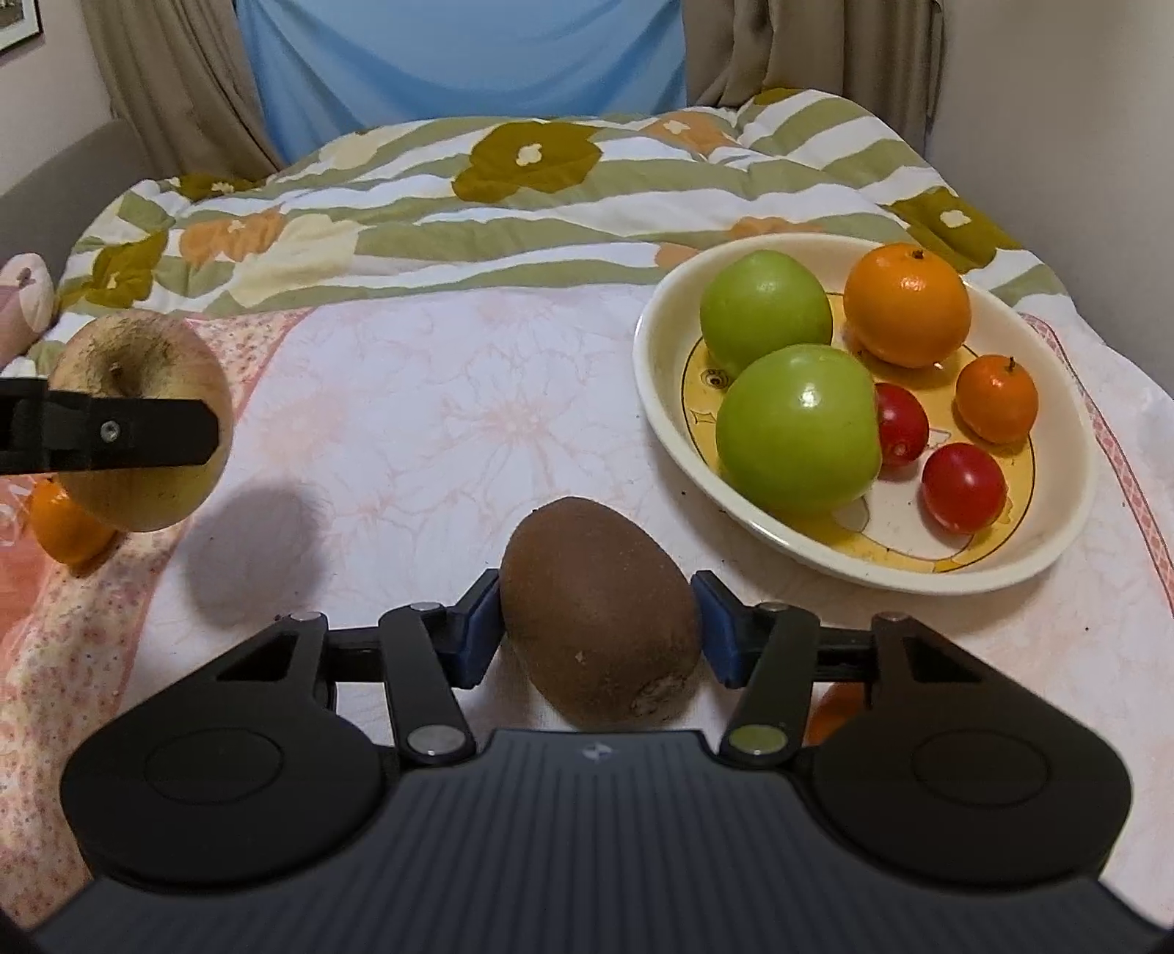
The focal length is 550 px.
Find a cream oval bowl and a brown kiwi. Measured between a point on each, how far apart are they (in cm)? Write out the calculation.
Cream oval bowl: at (1062, 455), depth: about 16.4 cm
Brown kiwi: at (596, 607), depth: about 11.4 cm
Offset in the image plane: about 19.4 cm
Depth offset = 16.4 - 11.4 = 5.0 cm
Straight-line distance = sqrt(offset in the image plane^2 + depth offset^2) = sqrt(19.4^2 + 5.0^2) = 20.0 cm
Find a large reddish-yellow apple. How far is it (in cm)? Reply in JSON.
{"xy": [128, 352], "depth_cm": 11.8}
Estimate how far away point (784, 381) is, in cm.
15.6
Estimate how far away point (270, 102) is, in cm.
109.8
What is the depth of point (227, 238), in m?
0.775
